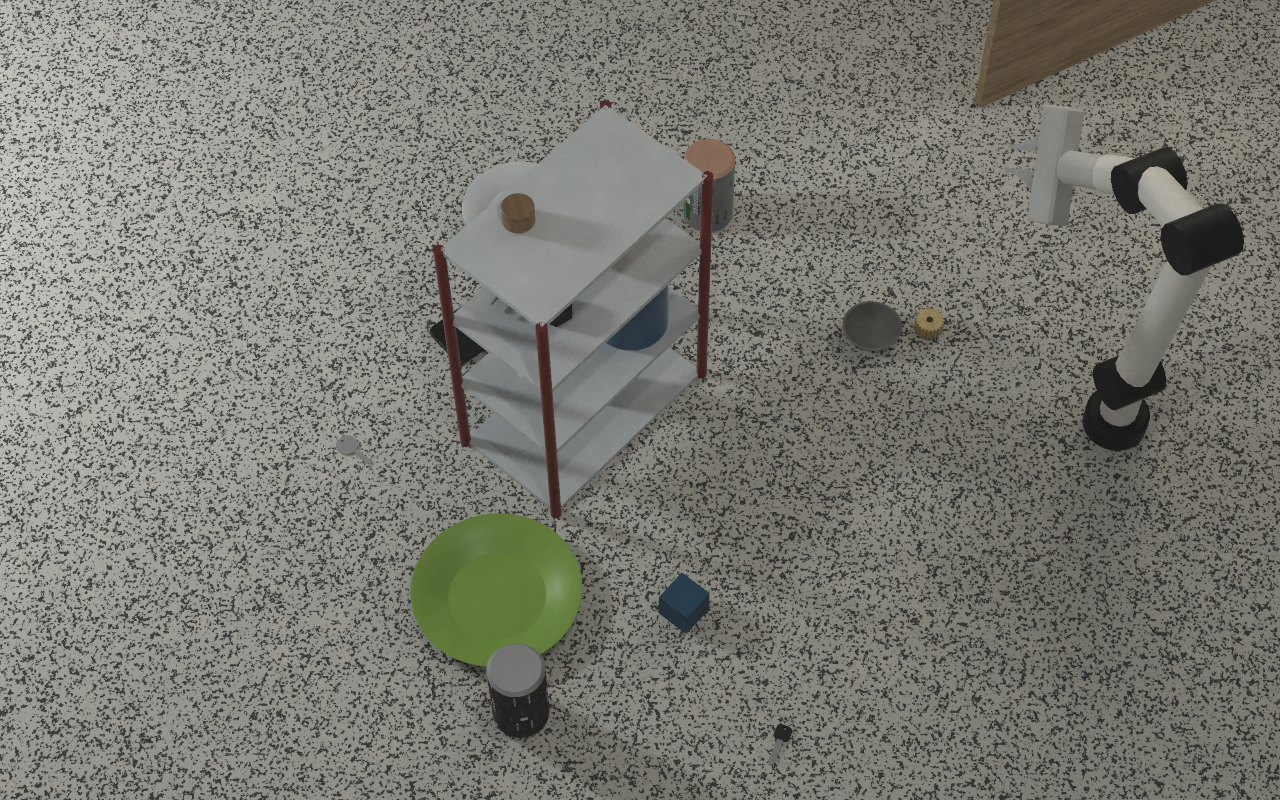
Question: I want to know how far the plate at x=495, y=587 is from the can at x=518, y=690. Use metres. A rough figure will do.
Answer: about 0.2 m

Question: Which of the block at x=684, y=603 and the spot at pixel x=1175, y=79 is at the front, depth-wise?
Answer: the block at x=684, y=603

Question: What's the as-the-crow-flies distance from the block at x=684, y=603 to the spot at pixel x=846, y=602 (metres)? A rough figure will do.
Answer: about 0.2 m

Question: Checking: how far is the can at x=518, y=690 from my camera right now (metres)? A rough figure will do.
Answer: about 2.5 m

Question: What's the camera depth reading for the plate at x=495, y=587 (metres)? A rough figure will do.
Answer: about 2.7 m

